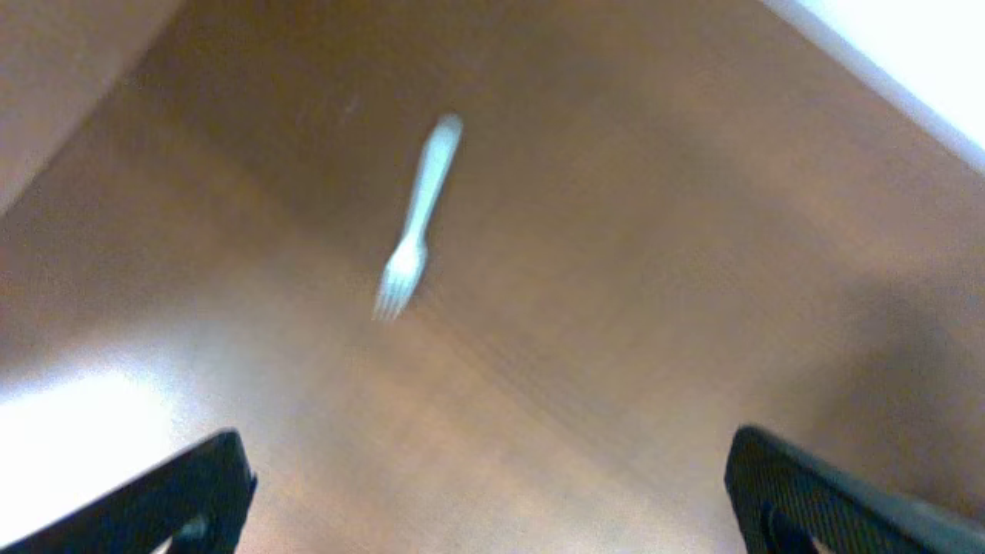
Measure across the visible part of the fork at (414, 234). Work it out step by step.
True size ≈ 18.0 cm
Opposite edges: (388, 317), (453, 115)
Apparent size = √((453 − 388)² + (317 − 115)²) = 212 px
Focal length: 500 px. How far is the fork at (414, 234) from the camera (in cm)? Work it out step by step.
Distance from the camera = focal length × true size / apparent size = 500 × 18.0 / 212 = 42.5 cm
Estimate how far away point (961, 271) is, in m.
0.436
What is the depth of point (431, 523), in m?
0.415
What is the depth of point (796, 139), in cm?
43.5
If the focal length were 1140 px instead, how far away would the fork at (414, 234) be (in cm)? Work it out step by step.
Distance from the camera = focal length × true size / apparent size = 1140 × 18.0 / 212 = 96.8 cm
